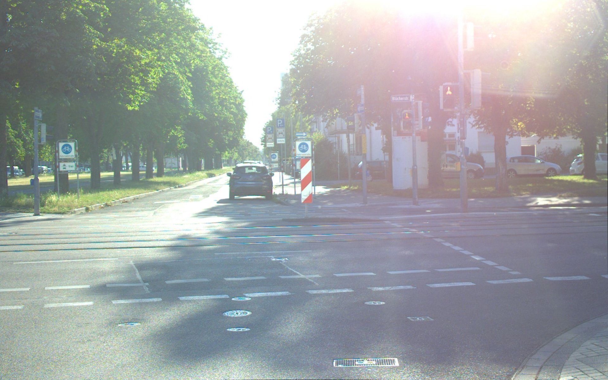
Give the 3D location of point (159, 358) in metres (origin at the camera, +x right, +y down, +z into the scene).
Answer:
(-1.12, 1.34, 8.51)

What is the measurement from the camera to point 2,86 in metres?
35.6

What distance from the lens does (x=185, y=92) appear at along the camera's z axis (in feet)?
226

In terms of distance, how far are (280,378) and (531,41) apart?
25.7m

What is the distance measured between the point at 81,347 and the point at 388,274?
18.0 feet

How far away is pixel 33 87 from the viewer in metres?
40.4

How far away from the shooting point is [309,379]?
7635 mm

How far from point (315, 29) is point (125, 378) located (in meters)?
50.6

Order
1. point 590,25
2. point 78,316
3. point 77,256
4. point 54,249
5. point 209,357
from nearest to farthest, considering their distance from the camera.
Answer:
point 209,357
point 78,316
point 77,256
point 54,249
point 590,25

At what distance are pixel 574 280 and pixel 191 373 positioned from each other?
242 inches

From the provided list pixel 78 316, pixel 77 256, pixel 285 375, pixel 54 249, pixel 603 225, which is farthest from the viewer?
pixel 603 225

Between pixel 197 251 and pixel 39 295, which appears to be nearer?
pixel 39 295

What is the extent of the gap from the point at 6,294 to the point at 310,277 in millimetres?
3628

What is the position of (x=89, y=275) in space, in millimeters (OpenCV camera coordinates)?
(-2737, 1149, 14001)

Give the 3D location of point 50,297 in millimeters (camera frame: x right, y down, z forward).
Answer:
(-2809, 1230, 12111)

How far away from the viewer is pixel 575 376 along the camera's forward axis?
7.65m

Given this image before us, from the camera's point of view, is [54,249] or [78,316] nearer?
[78,316]

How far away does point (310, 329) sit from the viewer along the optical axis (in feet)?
32.1

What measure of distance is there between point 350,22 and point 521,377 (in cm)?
3945

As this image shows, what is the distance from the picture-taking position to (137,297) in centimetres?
1196

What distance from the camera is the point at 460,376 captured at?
304 inches

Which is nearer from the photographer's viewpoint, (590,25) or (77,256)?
(77,256)

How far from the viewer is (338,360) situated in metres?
8.31
